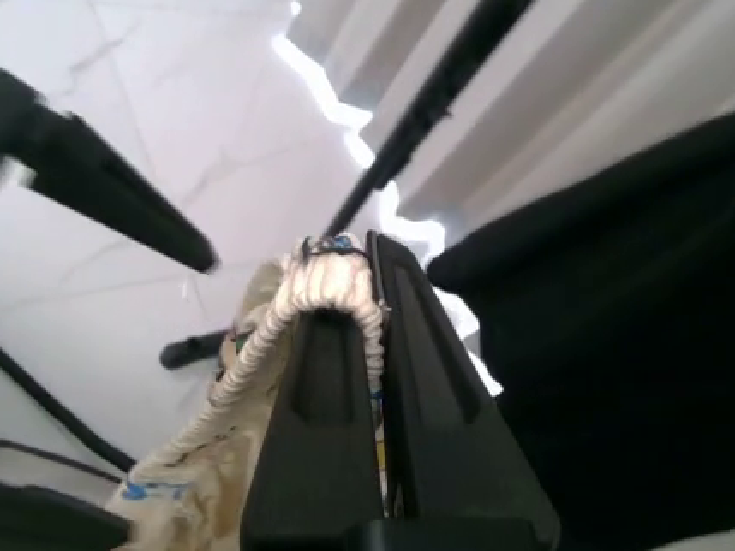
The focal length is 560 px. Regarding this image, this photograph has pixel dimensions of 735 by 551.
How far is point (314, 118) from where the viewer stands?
1336 millimetres

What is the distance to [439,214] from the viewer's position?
4.098 feet

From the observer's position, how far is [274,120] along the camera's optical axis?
4.187ft

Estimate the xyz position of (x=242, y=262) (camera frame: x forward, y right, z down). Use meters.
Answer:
(1.062, -0.246, -0.026)

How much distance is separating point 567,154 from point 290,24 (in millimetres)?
812

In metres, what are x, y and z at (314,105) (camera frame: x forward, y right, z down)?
(1.357, -0.134, -0.423)

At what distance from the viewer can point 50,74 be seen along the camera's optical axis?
106.8cm

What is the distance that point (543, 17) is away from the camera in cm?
92.1

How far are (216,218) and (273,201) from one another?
0.135 metres

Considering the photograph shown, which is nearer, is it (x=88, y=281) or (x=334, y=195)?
(x=88, y=281)

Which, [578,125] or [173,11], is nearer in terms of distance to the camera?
[578,125]

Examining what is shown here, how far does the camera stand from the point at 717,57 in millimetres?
788

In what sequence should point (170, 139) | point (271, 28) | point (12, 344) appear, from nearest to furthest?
point (12, 344) < point (170, 139) < point (271, 28)

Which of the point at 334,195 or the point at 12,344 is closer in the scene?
the point at 12,344

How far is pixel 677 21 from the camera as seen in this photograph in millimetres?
822

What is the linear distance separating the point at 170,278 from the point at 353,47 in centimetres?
67.6

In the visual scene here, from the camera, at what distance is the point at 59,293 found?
873mm

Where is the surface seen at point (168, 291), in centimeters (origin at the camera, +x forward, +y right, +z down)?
(96.4, -35.8, 2.9)

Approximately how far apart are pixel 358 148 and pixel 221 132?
1.057ft

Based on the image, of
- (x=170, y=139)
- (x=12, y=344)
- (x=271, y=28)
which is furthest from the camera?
(x=271, y=28)

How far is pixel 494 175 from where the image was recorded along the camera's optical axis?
111.4 cm

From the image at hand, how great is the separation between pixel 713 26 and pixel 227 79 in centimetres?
95.0

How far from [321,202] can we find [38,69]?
646 millimetres
